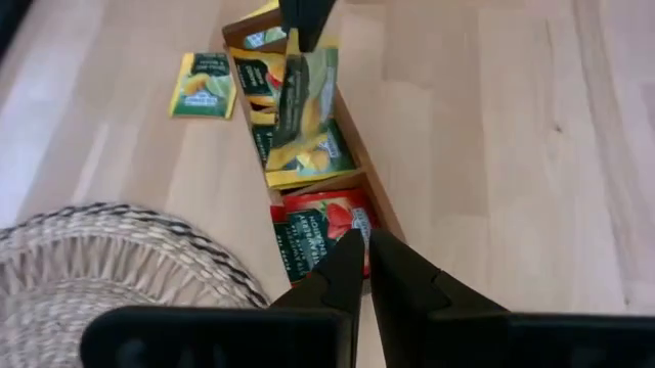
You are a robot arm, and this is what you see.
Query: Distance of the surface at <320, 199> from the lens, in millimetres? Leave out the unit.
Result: 230
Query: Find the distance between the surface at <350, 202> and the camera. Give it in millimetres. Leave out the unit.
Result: 237
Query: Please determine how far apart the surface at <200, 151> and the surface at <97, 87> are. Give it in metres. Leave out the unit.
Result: 0.150
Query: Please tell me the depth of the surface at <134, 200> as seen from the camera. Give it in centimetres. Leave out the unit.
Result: 29.6
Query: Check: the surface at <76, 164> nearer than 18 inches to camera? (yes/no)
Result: yes
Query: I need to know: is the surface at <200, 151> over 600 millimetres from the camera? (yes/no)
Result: no
